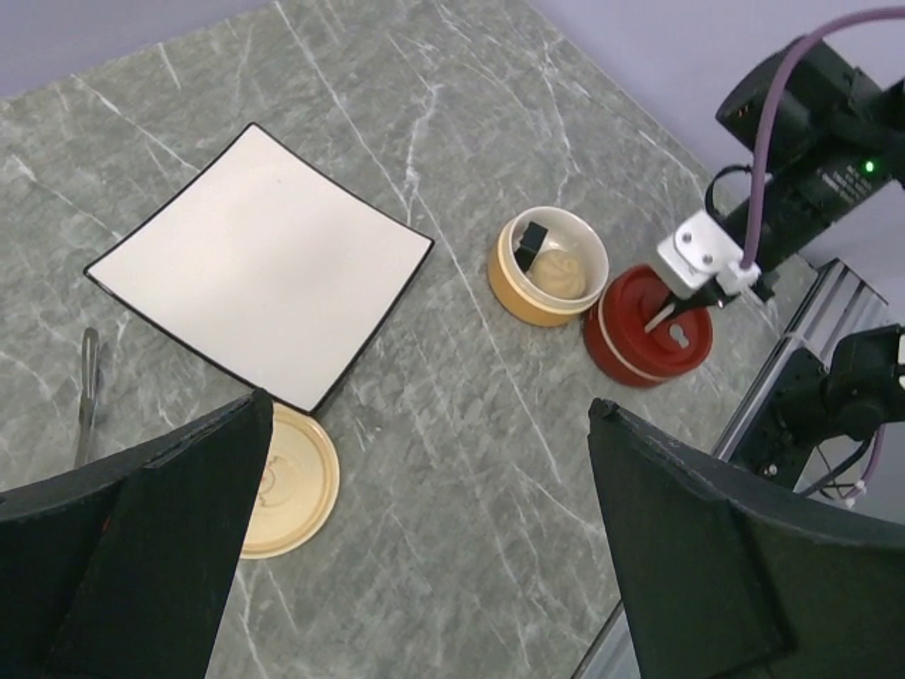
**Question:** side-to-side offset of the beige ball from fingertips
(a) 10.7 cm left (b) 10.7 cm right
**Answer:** b

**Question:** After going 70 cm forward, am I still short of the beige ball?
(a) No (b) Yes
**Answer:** a

